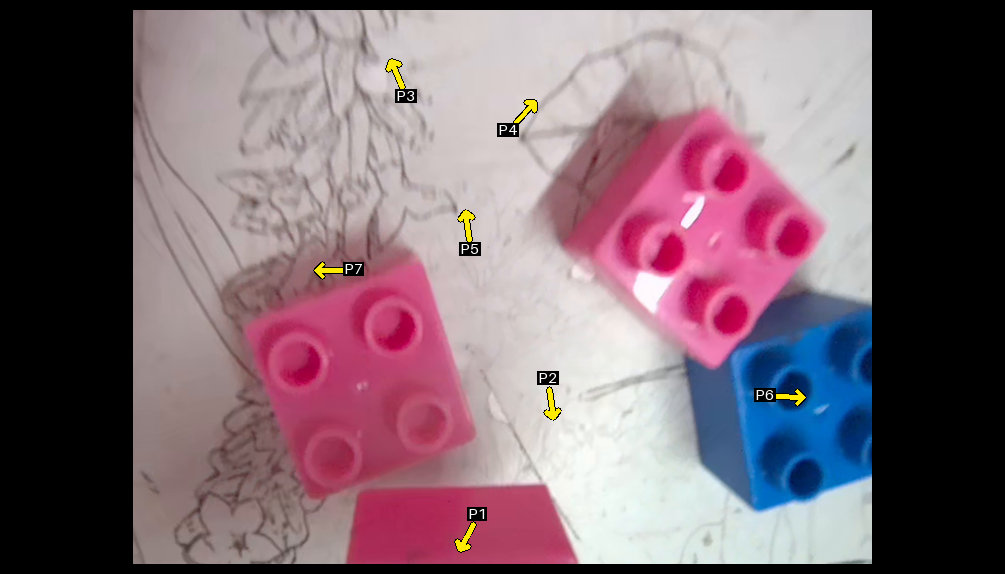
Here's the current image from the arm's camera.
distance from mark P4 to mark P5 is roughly 24 mm
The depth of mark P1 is 81 mm.
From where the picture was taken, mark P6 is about 108 mm away.
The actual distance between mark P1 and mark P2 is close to 47 mm.
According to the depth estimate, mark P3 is 108 mm from the camera.
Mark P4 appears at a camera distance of 114 mm.
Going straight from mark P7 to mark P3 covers 40 mm.
